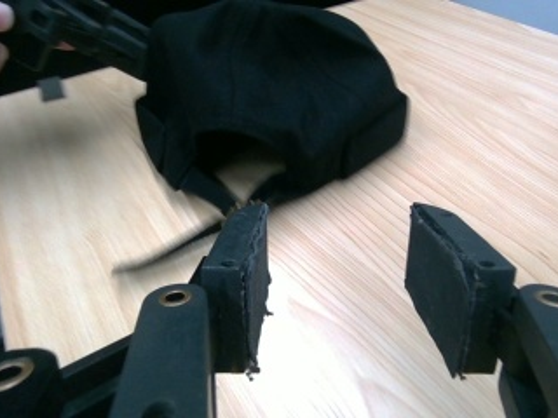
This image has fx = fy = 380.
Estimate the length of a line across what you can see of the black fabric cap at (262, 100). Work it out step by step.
Physical size ≈ 18.6 cm
Edges: (147, 87), (405, 118)
Apparent size = sqrt((405 - 147)^2 + (118 - 87)^2) = 260 px
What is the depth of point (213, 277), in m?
0.073
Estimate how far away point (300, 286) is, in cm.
20.8
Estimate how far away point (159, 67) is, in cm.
25.1
